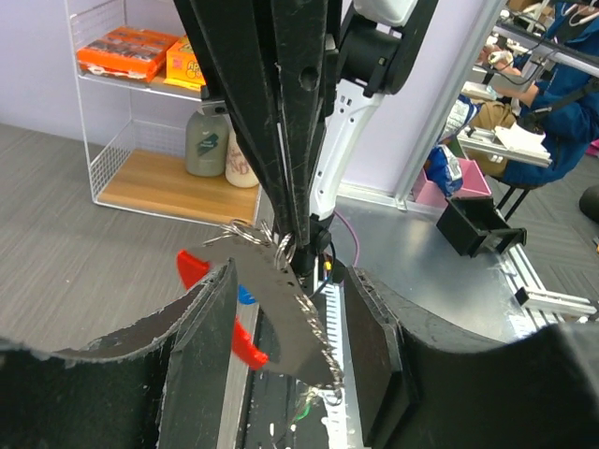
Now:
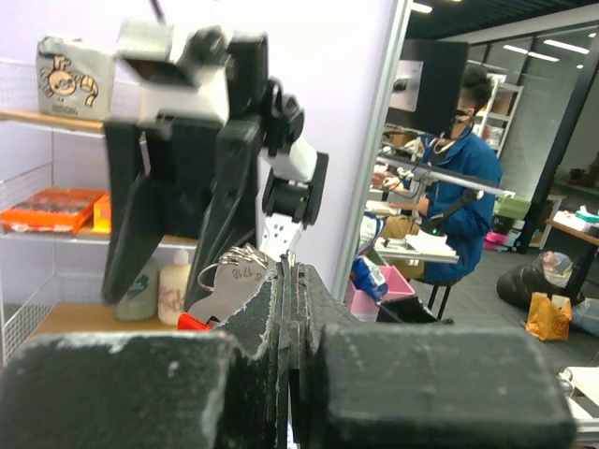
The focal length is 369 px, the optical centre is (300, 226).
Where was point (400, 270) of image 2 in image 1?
[479, 166]
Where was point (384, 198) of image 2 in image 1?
[486, 81]
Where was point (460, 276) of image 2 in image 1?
[545, 181]
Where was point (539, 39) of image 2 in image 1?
out of view
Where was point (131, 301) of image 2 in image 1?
[201, 157]
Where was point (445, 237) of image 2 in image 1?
[542, 135]
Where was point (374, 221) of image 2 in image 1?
[467, 106]
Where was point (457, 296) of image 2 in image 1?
[532, 200]
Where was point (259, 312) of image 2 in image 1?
on the gripper
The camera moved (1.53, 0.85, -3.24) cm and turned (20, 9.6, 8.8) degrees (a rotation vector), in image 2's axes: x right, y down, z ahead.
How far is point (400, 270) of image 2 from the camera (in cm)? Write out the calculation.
Same point in image 1: (479, 166)
Lens distortion: small
With the camera's turn undone = (479, 166) rotated by (-20, -9.6, -8.8) degrees = (406, 275)
Parallax in x = 406 - 400 = 6 px, too small to triangulate
Depth by eye ≈ 146.0 cm
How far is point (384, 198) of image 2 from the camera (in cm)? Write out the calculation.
Same point in image 1: (486, 81)
Lens distortion: small
With the camera's turn undone = (486, 81) rotated by (-20, -9.6, -8.8) degrees = (391, 202)
Parallax in x = 391 - 384 = 7 px, too small to triangulate
Depth by eye ≈ 102.0 cm
